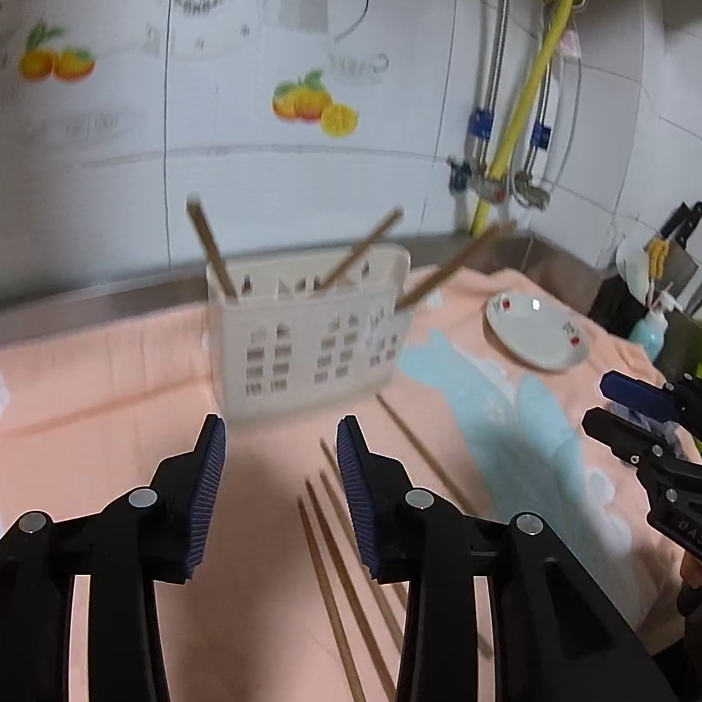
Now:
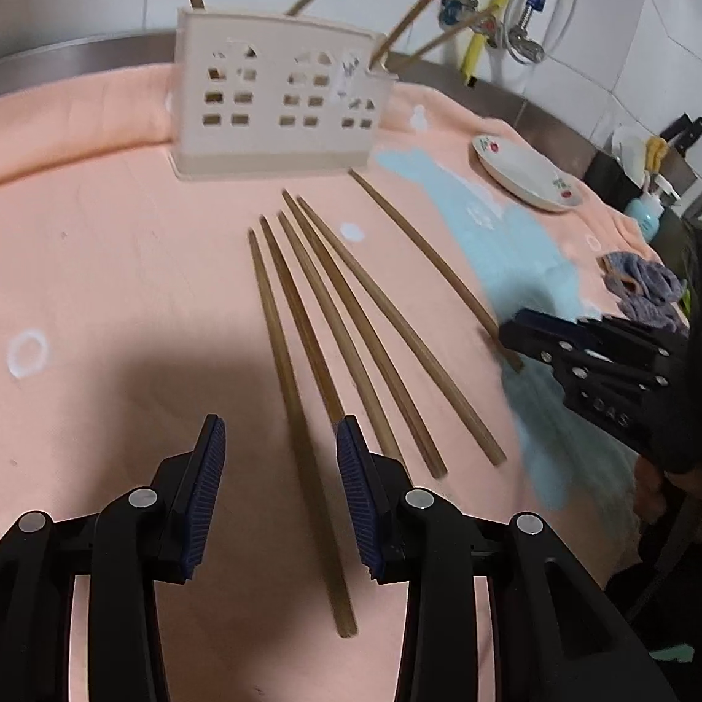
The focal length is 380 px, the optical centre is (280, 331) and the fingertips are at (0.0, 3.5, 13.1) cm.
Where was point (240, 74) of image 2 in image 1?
[277, 350]
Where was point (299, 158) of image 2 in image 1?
[332, 399]
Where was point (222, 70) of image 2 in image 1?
[259, 351]
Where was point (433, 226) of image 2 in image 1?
[450, 446]
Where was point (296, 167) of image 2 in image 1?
[330, 407]
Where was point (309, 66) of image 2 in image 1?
[339, 329]
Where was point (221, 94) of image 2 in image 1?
[260, 368]
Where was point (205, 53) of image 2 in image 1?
[242, 339]
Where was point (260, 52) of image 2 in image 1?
[294, 329]
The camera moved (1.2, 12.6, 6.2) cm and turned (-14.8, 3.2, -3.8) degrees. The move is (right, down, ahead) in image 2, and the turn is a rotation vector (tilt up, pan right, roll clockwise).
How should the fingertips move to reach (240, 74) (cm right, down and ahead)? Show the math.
Same point in image 1: (277, 350)
Lens distortion: too large to triangulate
Depth ≈ 23.0 cm
Right of the camera ≈ -3.0 cm
Down from the camera ≈ -18.8 cm
From the fingertips = (right, down, depth) - fingertips = (-3.0, -18.8, 23.0) - (0.0, 3.5, 13.1) = (-3.0, -22.3, 9.9) cm
Between the fingers? no
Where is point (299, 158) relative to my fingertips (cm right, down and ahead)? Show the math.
Same point in image 1: (332, 399)
Lens distortion: too large to triangulate
Depth ≈ 31.1 cm
Right of the camera ≈ 1.6 cm
Down from the camera ≈ -15.2 cm
From the fingertips = (right, down, depth) - fingertips = (1.6, -15.2, 31.1) - (0.0, 3.5, 13.1) = (1.6, -18.7, 18.0) cm
Between the fingers? no
